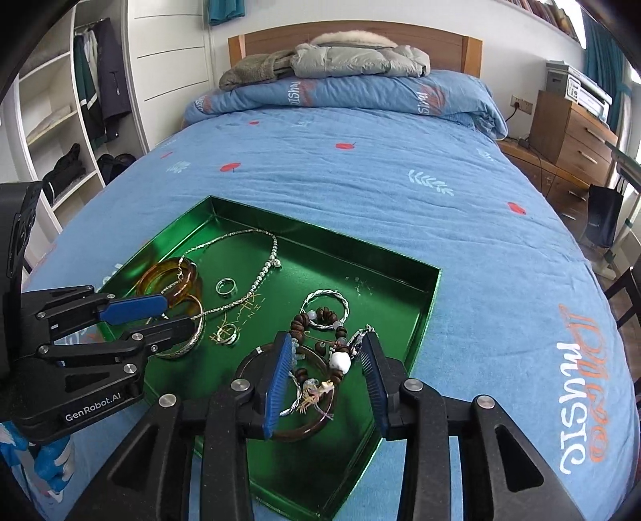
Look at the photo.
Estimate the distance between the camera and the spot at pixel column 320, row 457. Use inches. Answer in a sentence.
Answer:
It's about 5.2 inches away.
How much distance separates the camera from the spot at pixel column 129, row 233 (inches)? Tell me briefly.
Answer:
12.4 inches, roughly.
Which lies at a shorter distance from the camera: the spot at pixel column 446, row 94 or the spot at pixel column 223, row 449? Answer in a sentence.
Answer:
It looks like the spot at pixel column 223, row 449 is nearer.
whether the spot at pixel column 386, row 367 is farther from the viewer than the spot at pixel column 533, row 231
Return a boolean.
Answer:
false
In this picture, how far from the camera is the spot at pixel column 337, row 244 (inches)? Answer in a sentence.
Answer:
The camera is 9.6 inches from the spot at pixel column 337, row 244.
